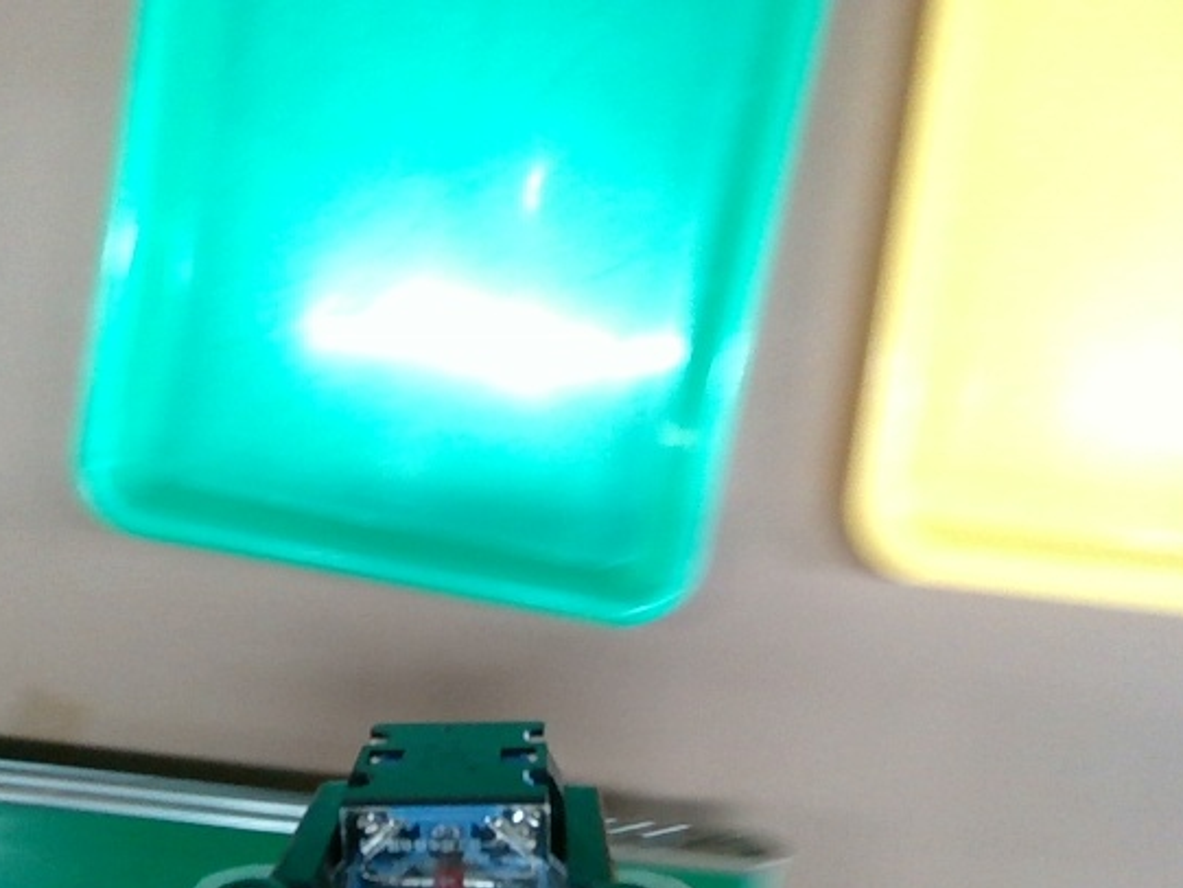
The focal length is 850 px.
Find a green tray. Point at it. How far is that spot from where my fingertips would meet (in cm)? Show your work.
Where the fingertips would meet: at (463, 836), depth: about 16.4 cm
Green tray: at (434, 261), depth: about 35.0 cm
Ahead = object depth - fingertip depth = 35.0 - 16.4 = 18.6 cm
Right of the fingertips: about -2.4 cm
Down from the fingertips: about -17.0 cm
Distance = sqrt(ahead^2 + right^2 + down^2) = sqrt(18.6^2 + (-2.4)^2 + (-17.0)^2) = 25.3 cm
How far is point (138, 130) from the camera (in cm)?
31.5
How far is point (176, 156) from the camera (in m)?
0.33
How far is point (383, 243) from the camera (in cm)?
34.8
